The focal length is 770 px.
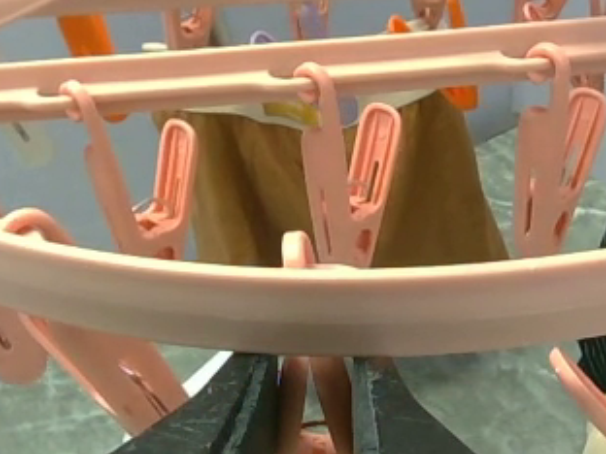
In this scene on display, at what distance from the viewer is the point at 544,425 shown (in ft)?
1.76

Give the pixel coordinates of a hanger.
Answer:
(348, 305)

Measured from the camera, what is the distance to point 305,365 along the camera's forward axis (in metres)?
0.13

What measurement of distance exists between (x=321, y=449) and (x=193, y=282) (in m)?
0.04

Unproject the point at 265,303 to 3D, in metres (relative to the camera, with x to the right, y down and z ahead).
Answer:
(-0.006, 0.012, 0.120)

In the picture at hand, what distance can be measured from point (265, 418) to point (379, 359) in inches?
0.85

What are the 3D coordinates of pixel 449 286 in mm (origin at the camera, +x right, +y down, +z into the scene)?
(22, 9, 113)

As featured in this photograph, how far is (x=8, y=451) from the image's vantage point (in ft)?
2.09

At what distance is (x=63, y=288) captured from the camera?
12.8 cm

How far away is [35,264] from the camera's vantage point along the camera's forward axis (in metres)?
0.13

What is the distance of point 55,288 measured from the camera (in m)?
0.13

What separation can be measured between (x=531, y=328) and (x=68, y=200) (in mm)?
654

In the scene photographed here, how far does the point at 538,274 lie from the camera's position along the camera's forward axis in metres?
0.11

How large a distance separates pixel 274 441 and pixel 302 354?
0.063 ft

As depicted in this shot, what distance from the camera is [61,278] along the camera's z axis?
12.8 cm
